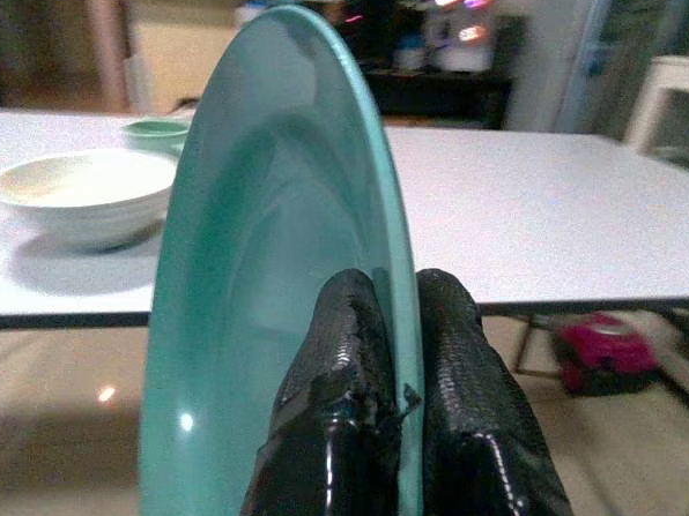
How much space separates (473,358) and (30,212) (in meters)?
0.42

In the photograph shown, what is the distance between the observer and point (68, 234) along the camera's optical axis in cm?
40.4

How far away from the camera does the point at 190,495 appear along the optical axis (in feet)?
0.59

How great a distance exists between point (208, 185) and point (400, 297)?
13.7cm

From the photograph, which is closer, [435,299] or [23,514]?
[435,299]

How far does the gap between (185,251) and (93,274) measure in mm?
247

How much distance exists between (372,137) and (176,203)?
0.468 ft

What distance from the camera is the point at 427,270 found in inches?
3.56

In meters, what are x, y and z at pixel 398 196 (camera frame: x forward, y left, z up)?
(0.073, -0.008, 0.010)

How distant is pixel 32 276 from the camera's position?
1.279ft

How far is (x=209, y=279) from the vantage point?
0.650 feet

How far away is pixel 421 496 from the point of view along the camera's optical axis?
0.198 feet

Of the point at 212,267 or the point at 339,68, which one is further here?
the point at 212,267

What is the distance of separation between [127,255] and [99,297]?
6.8 cm

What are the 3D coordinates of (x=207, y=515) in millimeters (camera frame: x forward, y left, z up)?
(173, 51, -96)

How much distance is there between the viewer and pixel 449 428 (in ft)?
0.19

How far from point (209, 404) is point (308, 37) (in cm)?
14.9

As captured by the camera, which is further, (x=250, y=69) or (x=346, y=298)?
(x=250, y=69)

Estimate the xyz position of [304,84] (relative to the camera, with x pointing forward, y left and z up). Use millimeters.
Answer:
(115, 10, 43)

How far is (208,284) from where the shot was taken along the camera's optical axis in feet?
0.65

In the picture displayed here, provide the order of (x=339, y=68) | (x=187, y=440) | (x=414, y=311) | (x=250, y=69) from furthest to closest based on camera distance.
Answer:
(x=187, y=440), (x=250, y=69), (x=339, y=68), (x=414, y=311)

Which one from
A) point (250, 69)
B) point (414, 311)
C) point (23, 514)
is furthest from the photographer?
point (23, 514)

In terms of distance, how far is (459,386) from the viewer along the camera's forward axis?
6.3 cm
